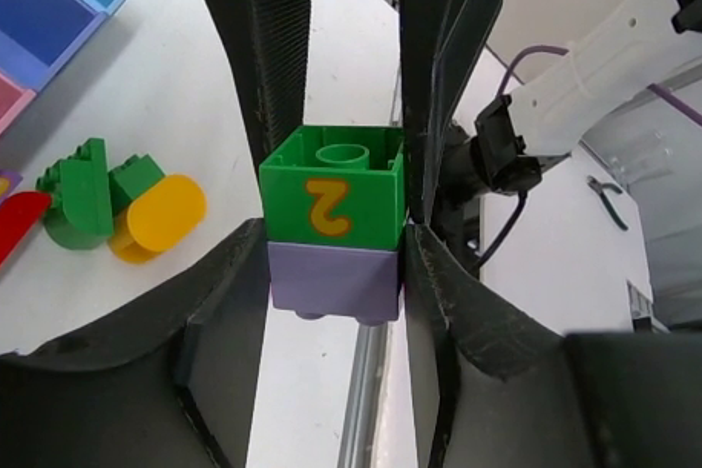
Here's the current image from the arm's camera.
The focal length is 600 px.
In top-left-origin pixel coordinates, is the y of the green block at pixel (x=333, y=178) minus the y of the lilac block at pixel (x=316, y=278) positive or negative?
1) positive
2) negative
2)
Sweeping your gaze down the frame from its upper edge, which would you notice first, the green block at pixel (x=333, y=178) or the lilac block at pixel (x=316, y=278)?
1) the lilac block
2) the green block
2)
